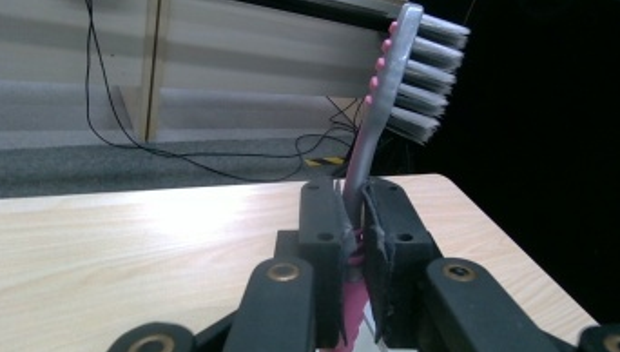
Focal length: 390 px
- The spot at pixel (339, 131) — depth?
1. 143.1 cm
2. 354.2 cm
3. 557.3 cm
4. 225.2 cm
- 4. 225.2 cm
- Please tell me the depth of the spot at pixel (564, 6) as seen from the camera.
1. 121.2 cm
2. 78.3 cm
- 1. 121.2 cm
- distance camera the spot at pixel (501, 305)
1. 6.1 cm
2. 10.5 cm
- 1. 6.1 cm
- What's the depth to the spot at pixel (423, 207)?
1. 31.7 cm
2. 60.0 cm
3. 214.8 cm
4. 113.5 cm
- 2. 60.0 cm
